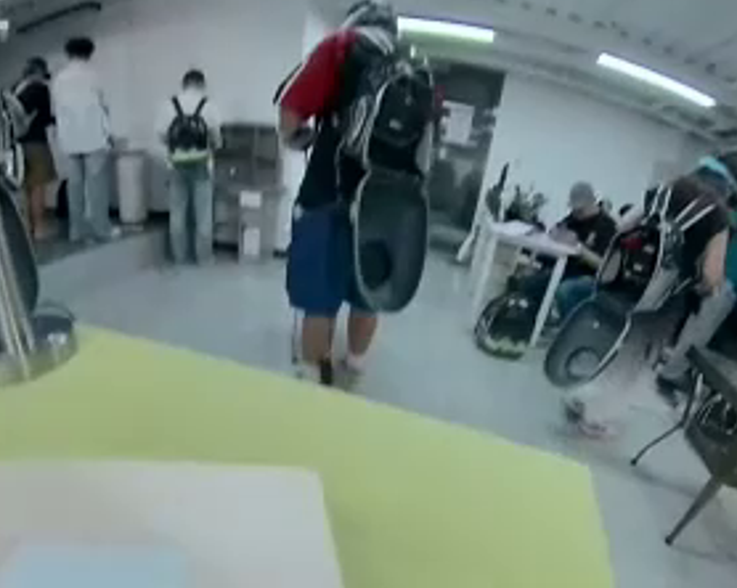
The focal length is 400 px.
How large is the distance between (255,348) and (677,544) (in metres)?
2.397

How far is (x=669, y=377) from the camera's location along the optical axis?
2796mm

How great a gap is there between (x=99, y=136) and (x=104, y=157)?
196 millimetres

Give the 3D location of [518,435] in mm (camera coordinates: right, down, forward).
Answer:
(760, 661, 1862)

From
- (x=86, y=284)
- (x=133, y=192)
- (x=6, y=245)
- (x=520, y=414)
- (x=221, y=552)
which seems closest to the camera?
(x=221, y=552)

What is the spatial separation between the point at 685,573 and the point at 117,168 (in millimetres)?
5314

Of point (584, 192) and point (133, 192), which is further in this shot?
point (133, 192)

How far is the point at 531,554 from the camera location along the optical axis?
0.284m

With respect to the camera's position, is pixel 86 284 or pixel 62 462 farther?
pixel 86 284

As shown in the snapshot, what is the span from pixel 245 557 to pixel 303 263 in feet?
4.412

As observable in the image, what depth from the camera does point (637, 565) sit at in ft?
3.793

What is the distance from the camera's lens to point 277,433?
383 mm

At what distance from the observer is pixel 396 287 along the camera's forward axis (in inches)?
60.17

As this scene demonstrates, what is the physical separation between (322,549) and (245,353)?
7.048ft

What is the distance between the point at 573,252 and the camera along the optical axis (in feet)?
9.234

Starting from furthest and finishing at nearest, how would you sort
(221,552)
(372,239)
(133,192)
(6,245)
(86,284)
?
(133,192) → (86,284) → (372,239) → (6,245) → (221,552)

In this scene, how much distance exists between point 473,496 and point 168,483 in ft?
0.928

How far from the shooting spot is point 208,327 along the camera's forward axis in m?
2.531

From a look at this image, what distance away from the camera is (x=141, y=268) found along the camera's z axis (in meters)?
3.442

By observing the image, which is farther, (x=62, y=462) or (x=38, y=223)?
(x=38, y=223)

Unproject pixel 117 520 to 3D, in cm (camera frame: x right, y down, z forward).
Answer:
(-19.7, 16.4, 24.0)

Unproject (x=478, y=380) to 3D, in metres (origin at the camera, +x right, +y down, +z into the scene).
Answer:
(0.662, 0.486, 2.343)

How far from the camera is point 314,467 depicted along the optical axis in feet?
1.129
